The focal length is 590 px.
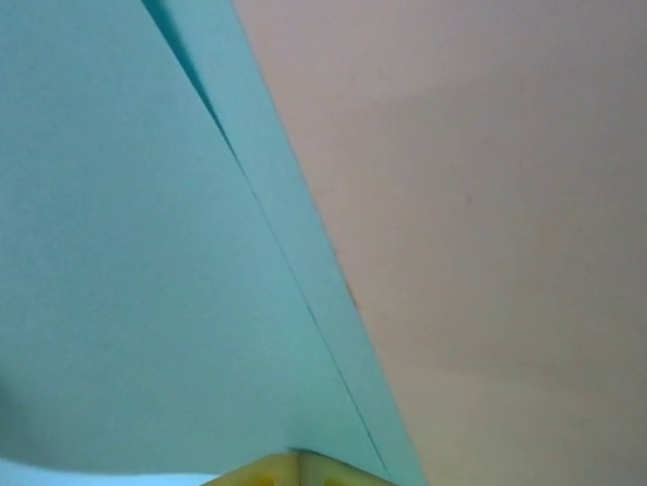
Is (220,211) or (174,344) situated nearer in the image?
(220,211)

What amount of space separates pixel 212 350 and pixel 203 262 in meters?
0.017

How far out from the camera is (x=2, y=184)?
8.9 centimetres

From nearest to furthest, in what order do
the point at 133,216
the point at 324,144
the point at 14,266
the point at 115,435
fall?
the point at 324,144 < the point at 133,216 < the point at 14,266 < the point at 115,435

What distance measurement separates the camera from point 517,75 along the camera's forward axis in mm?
40

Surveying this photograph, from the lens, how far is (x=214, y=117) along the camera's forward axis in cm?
6.4

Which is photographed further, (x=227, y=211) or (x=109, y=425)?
(x=109, y=425)

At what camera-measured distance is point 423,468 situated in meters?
0.071

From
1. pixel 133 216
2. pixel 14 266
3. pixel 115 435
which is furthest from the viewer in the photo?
pixel 115 435

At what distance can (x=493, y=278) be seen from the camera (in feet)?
0.162

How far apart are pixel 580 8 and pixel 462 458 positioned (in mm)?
47

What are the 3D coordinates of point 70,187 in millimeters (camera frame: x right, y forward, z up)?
(-36, 82, 8)

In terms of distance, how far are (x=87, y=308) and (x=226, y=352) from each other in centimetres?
2.9

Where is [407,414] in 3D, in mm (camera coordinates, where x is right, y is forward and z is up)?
(10, 68, -20)

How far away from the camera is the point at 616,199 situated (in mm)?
39

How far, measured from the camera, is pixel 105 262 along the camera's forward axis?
8.8 cm

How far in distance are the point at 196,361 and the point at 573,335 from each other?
0.060 meters

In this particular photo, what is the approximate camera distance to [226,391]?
0.091 meters

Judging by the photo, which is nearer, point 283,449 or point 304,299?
point 304,299

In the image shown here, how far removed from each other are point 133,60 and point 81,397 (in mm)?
80

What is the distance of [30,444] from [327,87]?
139 millimetres

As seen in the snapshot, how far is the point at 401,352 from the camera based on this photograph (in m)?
0.063

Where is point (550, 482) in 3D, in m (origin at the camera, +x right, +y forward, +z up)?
(0.022, 0.057, -0.023)
